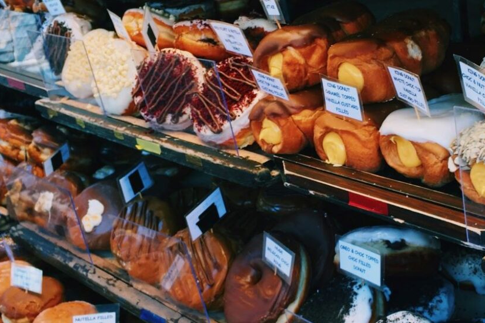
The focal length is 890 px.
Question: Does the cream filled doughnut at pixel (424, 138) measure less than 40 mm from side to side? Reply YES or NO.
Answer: NO.

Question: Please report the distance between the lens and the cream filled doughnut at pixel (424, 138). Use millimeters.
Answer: It's roughly 991 mm from the lens.

